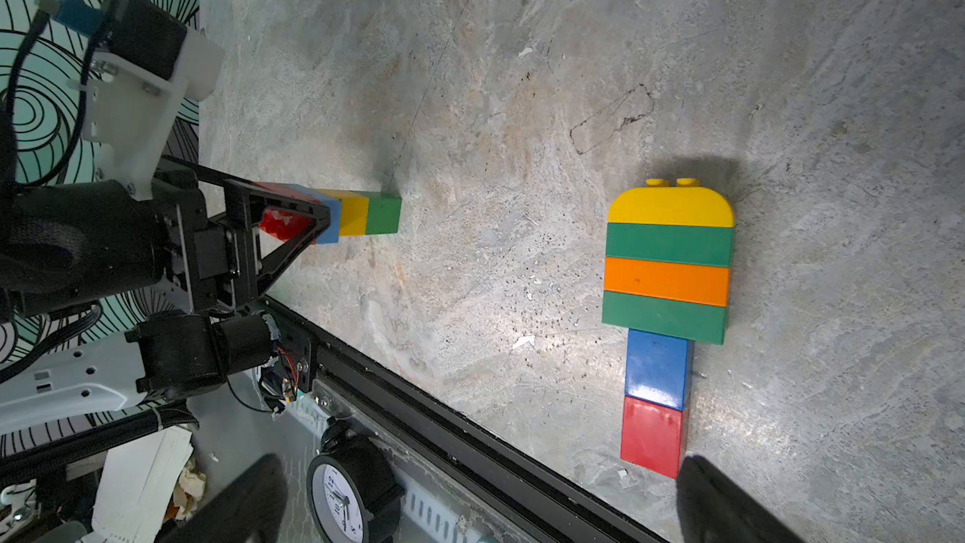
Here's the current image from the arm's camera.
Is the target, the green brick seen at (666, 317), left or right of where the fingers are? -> right
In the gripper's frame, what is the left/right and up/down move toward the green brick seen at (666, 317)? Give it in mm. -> right 104 mm; down 38 mm
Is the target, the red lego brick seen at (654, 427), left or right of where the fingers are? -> right
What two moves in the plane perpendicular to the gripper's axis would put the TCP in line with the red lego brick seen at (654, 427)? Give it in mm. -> right 102 mm; down 96 mm
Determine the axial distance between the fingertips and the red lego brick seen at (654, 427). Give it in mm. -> 101 mm
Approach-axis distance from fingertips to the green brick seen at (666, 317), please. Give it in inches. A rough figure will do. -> 5 in
